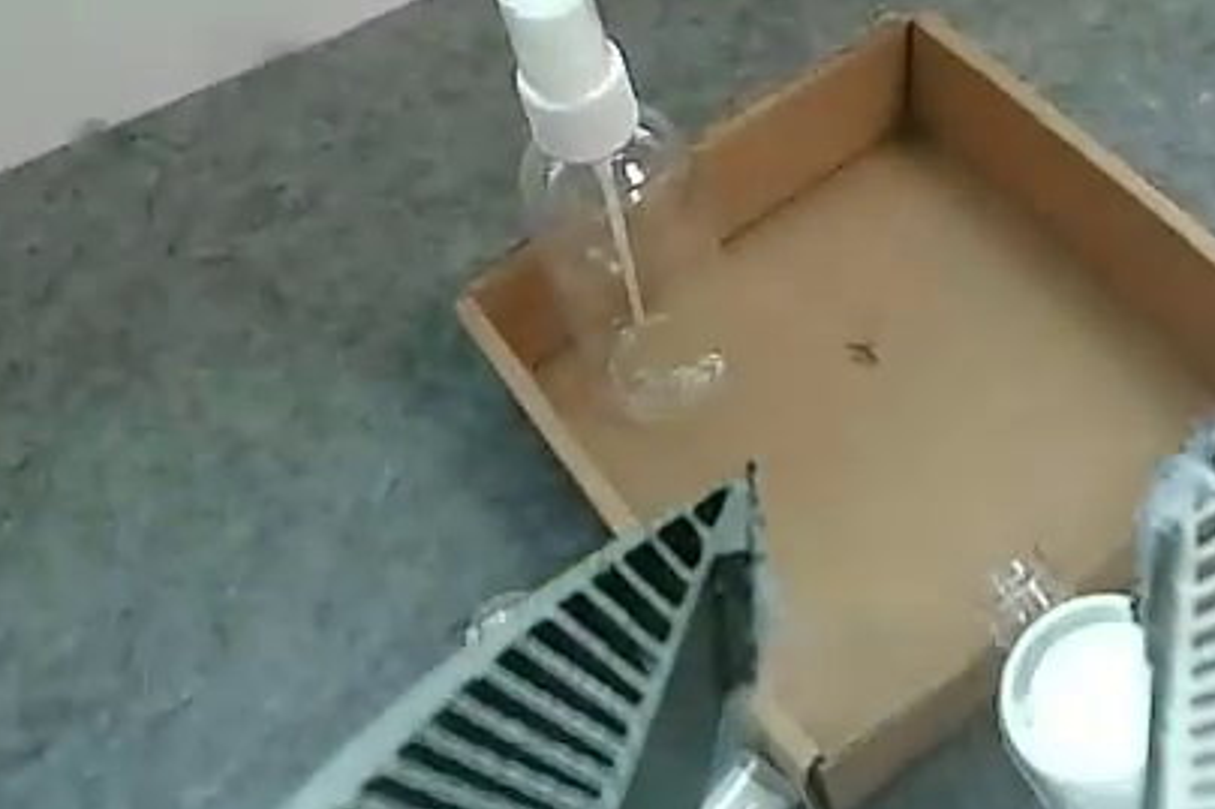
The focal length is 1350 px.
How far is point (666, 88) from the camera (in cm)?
43.2
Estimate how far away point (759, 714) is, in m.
0.273
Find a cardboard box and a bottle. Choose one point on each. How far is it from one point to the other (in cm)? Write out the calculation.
Cardboard box: pixel (984, 326), depth ≈ 36.6 cm
Bottle: pixel (618, 218), depth ≈ 29.9 cm
Difference in the image plane ≈ 9.4 cm
Depth difference = 36.6 − 29.9 = 6.7 cm
Total distance = √(difference in the image plane² + depth difference²) = √(9.4² + 6.7²) = 11.5 cm
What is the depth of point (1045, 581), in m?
0.324
